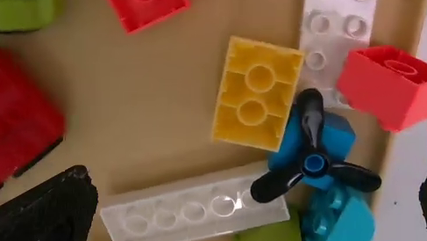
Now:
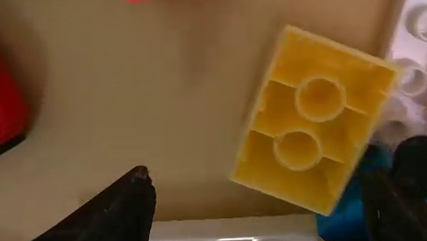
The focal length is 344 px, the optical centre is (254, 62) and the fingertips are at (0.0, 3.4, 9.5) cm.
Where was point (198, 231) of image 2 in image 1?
[197, 184]
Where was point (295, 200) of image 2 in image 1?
[256, 144]
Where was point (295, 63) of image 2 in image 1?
[241, 59]
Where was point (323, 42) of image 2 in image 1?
[255, 43]
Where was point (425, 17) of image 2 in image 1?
[316, 19]
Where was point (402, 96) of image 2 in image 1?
[312, 70]
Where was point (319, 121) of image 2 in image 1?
[261, 92]
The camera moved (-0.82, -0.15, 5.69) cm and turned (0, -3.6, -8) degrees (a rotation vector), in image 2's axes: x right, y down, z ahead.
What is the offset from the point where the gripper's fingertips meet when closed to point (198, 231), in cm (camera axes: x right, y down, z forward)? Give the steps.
In image 1: (197, 184)
Lens distortion: small
With the camera's turn undone = (197, 184) rotated by (0, 3.6, 8) degrees = (203, 175)
Shift in y = 175 - 231 = -56 px
Pixels from centre = 175 - 62 = 113 px
Depth = (focal length * move down - pixels from centre * move ahead) / shift = (344 * (-0.15) - 113 * 5.69) / (-56) = (-51.6 - 642.97) / (-56) = -694.57 / (-56) = 12.4 cm
Right of the camera = (x - centre x) * depth / focal length = (198 - 254) * 12.4 / 344 = -2.0 cm
Down from the camera = (y - centre y) * depth / focal length = (231 - 62) * 12.4 / 344 = 6.1 cm
Offset = (right, down, depth) - fingertips = (-2.0, 6.1, 12.4) - (0.0, 3.4, 9.5) = (-2.0, 2.7, 2.9) cm
Would the fingertips close on that exact spot? no
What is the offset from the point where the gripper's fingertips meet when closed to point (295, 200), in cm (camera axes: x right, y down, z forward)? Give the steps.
In image 1: (256, 144)
Lens distortion: small
With the camera's turn undone = (256, 144) rotated by (0, 3.6, 8) degrees = (266, 145)
Shift in y = 145 - 200 = -55 px
Pixels from centre = 145 - 62 = 83 px
Depth = (focal length * move down - pixels from centre * move ahead) / shift = (344 * (-0.15) - 83 * 5.69) / (-55) = (-51.6 - 472.27) / (-55) = -523.87 / (-55) = 9.5 cm
Right of the camera = (x - centre x) * depth / focal length = (295 - 254) * 9.5 / 344 = 1.1 cm
Down from the camera = (y - centre y) * depth / focal length = (200 - 62) * 9.5 / 344 = 3.8 cm
Offset = (right, down, depth) - fingertips = (1.1, 3.8, 9.5) - (0.0, 3.4, 9.5) = (1.1, 0.4, 0.0) cm
Would the fingertips close on that exact spot? yes
